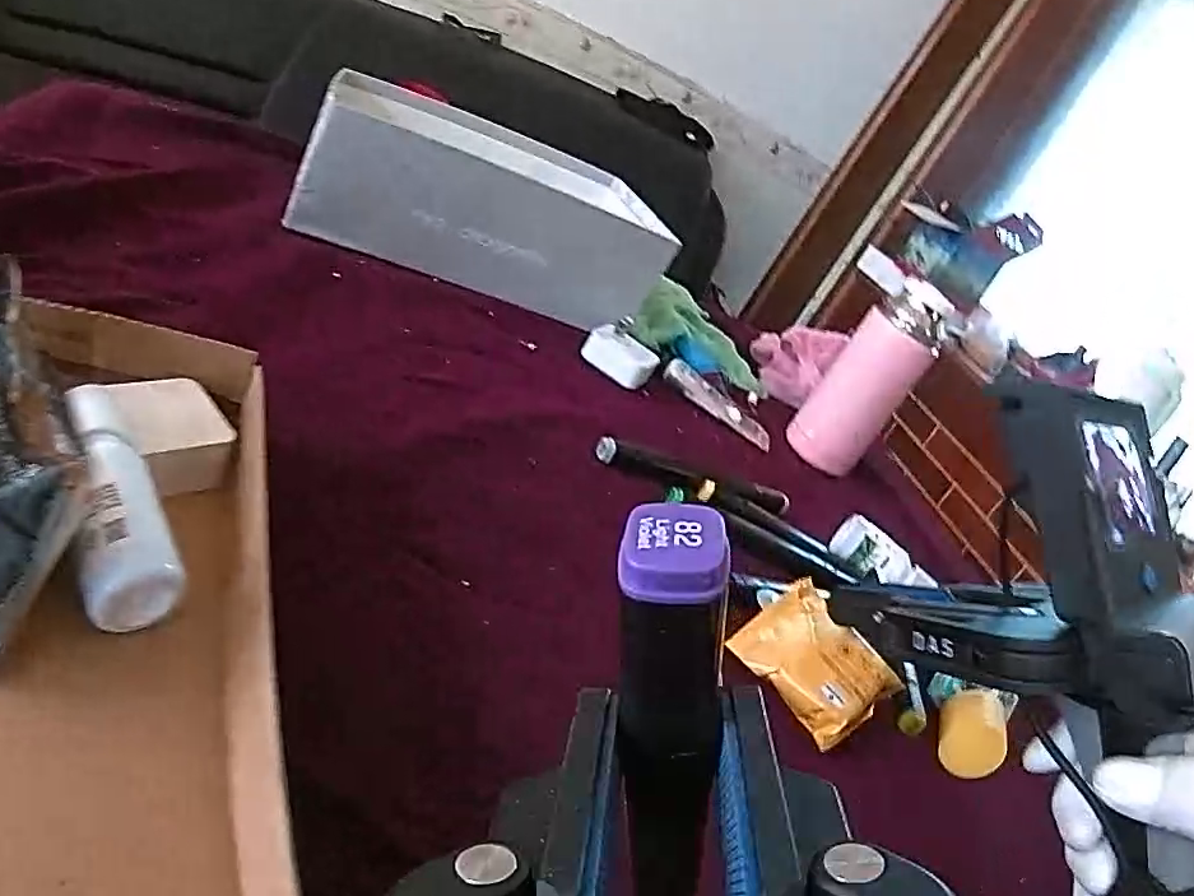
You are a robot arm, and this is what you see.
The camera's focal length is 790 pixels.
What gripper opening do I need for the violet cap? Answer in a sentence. For the violet cap, the width is 0.5 inches.
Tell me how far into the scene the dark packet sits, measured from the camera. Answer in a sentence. The depth of the dark packet is 6.3 inches.
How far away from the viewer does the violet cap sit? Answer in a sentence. Looking through the camera, the violet cap is about 3.8 inches away.
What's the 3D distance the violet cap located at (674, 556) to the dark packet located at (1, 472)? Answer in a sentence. A straight line from the violet cap to the dark packet would be 7.7 inches long.
